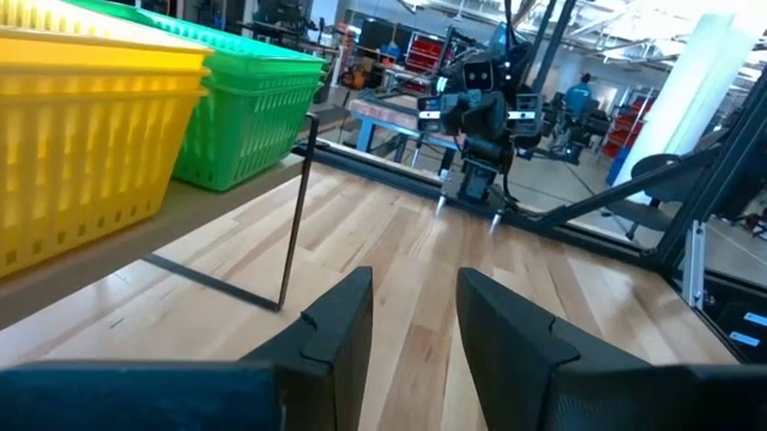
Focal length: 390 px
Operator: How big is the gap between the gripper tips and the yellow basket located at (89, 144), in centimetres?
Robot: around 11.7 centimetres
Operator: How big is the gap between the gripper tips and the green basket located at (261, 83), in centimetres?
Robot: around 13.2 centimetres
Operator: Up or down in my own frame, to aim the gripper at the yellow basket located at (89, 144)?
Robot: up
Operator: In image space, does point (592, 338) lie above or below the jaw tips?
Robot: below
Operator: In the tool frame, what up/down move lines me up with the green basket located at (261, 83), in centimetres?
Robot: up 5.4 centimetres
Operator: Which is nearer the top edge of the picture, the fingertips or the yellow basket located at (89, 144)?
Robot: the yellow basket located at (89, 144)
